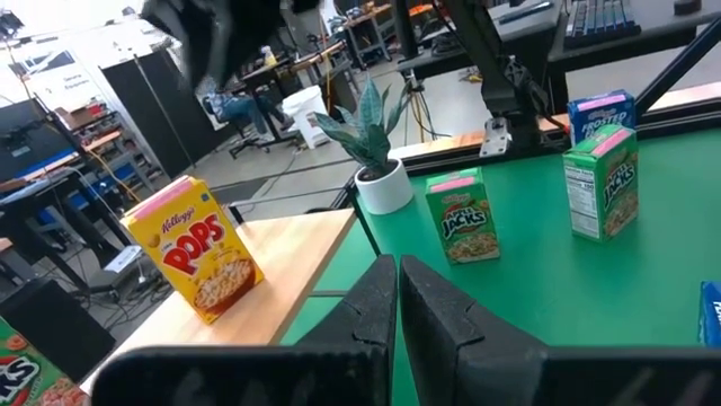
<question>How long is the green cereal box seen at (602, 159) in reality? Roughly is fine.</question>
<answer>13 cm</answer>
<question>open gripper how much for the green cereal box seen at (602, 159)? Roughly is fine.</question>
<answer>9 cm</answer>
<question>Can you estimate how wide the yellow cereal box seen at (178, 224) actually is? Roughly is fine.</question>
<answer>7 cm</answer>
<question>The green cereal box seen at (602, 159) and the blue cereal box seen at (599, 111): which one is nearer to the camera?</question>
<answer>the green cereal box</answer>
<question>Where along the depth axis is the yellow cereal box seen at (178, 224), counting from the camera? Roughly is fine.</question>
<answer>31 cm</answer>
